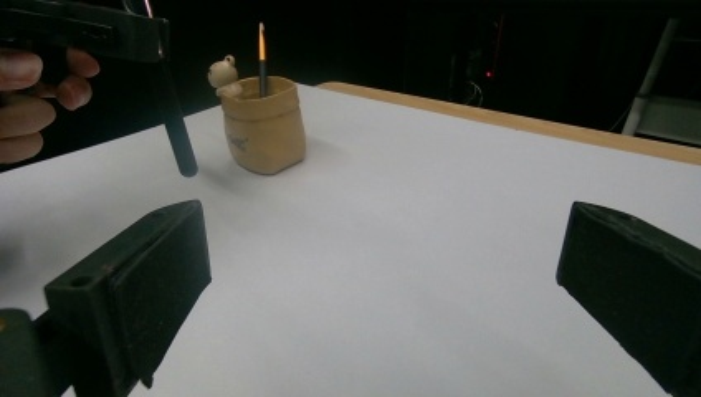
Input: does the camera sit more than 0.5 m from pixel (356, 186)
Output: no
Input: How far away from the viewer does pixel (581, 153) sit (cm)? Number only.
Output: 34.6
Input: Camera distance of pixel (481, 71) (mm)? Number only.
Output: 1877
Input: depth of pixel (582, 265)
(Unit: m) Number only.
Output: 0.082
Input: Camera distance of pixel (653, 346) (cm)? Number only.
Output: 6.7
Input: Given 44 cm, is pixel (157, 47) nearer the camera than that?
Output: yes
